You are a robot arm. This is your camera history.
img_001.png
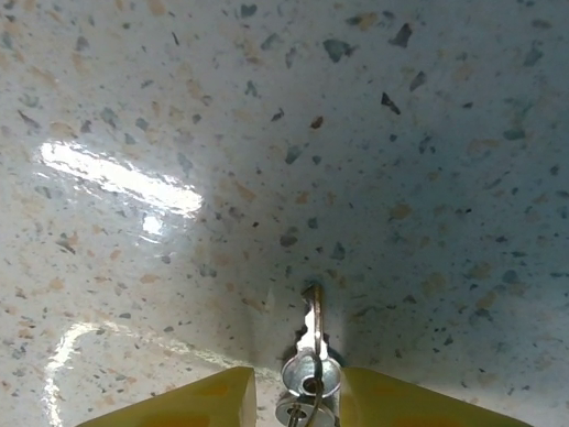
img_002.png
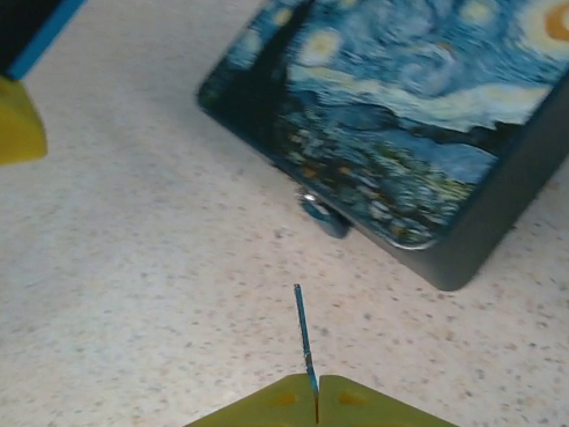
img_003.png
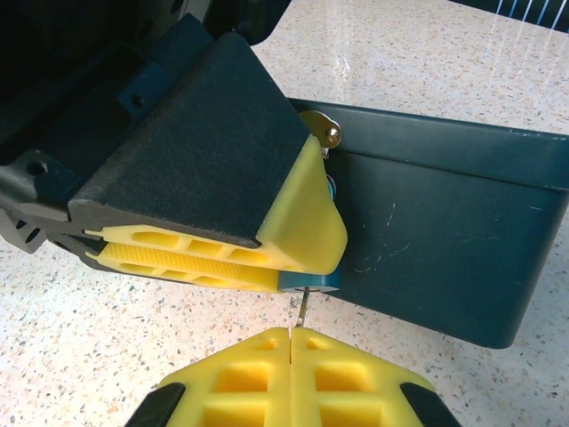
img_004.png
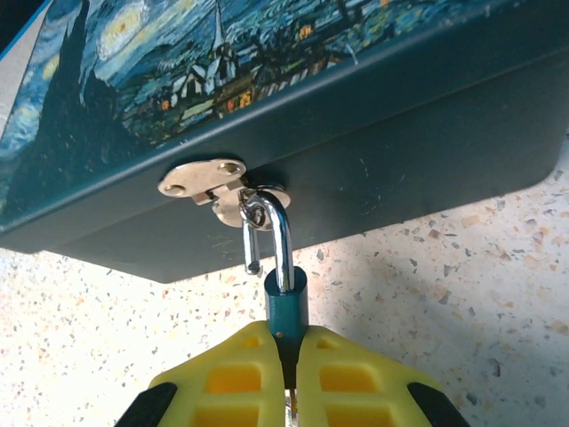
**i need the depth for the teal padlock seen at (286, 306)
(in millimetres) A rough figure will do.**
82

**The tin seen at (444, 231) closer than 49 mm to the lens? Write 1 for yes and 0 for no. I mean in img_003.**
0

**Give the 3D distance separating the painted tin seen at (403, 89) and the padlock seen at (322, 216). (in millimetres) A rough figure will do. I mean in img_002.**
83

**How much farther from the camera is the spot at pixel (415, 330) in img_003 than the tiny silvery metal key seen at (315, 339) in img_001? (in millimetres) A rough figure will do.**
108

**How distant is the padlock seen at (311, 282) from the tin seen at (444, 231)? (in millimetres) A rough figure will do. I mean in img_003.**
51

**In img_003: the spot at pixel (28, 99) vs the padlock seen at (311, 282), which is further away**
padlock seen at (311, 282)

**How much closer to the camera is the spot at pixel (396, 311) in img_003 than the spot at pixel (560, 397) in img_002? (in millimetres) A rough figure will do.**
54

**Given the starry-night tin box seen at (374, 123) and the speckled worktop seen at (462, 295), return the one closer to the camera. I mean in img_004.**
starry-night tin box

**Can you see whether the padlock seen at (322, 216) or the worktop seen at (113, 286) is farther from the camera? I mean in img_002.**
worktop

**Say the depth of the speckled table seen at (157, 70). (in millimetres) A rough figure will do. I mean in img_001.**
72

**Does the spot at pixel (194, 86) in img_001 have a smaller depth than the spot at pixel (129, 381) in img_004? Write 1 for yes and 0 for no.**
1

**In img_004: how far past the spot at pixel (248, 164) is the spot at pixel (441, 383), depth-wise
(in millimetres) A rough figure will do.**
22

